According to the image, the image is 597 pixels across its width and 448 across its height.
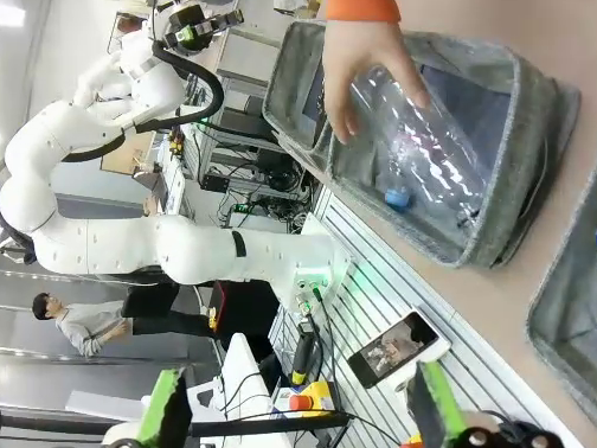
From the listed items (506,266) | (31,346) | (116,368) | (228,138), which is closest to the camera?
(506,266)

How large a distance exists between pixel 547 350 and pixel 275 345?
0.935m

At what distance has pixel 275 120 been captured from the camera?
852mm

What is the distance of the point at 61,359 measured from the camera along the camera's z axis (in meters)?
3.216

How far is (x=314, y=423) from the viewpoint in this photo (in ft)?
2.123

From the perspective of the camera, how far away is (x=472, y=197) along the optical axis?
18.45 inches

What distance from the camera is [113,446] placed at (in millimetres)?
89

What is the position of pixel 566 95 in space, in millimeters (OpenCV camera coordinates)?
(274, -136, 364)

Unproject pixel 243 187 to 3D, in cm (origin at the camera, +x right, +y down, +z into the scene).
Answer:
(-31.0, -20.5, 238.9)

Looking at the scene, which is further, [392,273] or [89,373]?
[89,373]

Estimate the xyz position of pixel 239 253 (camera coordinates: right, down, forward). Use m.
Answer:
(-0.119, 0.058, 0.857)

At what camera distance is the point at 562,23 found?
0.372 metres

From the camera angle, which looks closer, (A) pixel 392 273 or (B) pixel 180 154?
(A) pixel 392 273

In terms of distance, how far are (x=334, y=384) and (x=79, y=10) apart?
512.6cm

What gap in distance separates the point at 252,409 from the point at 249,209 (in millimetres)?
1567

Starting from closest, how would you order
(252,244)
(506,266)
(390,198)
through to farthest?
(506,266), (390,198), (252,244)

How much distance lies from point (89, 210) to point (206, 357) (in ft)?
9.037

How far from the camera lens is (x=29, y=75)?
14.046ft

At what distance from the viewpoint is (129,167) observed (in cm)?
313.8

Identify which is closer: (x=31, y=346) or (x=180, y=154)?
(x=180, y=154)

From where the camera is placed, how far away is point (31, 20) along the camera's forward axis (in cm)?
380.6

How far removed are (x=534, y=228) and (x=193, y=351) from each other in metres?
4.167

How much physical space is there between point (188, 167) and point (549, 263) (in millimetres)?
2319
